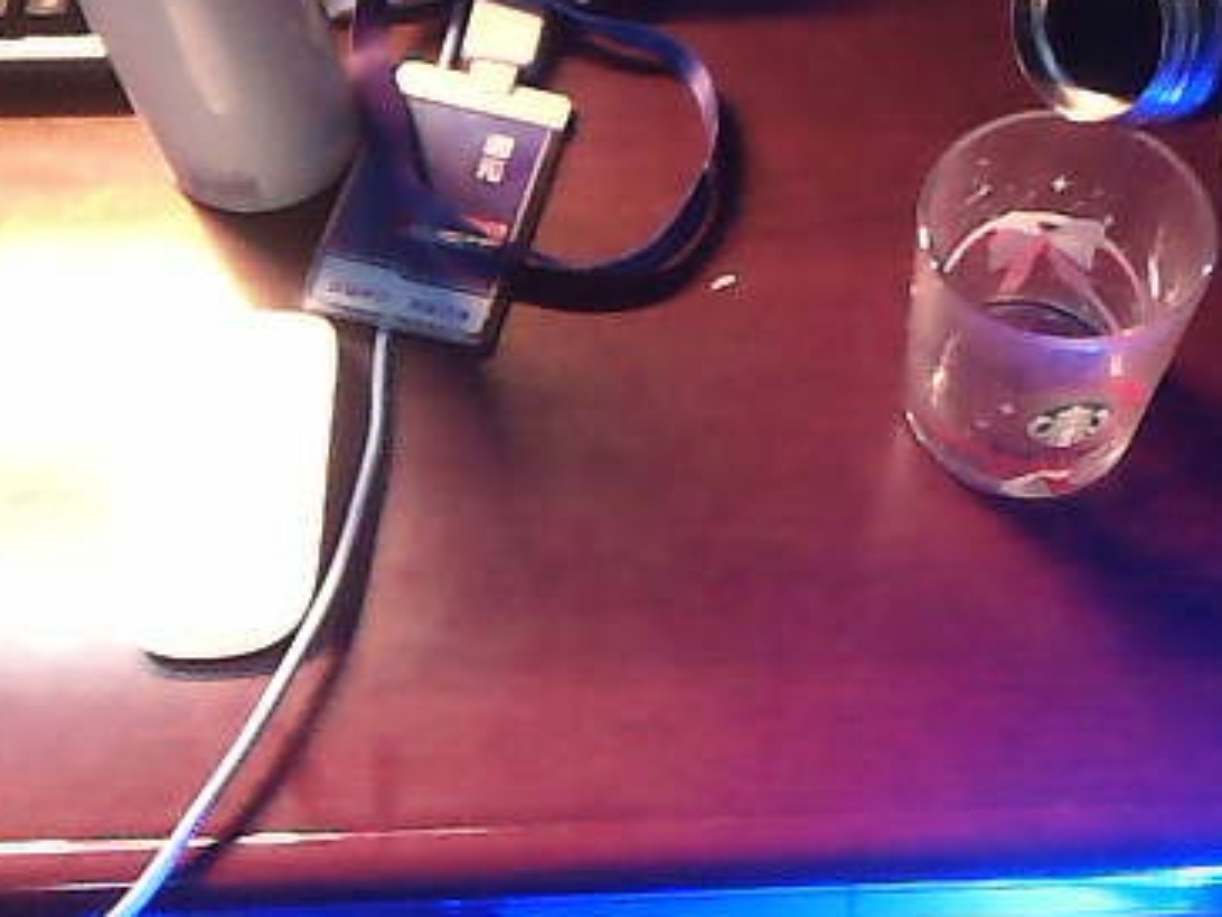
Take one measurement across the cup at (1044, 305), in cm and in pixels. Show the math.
Real span ≈ 7.3 cm
Opposite edges: (910, 294), (1188, 317)
Span in pixels = √((1188 − 910)² + (317 − 294)²) = 279 px
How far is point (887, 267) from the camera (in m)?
0.503
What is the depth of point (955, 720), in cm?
42.9
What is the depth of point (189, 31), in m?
0.438
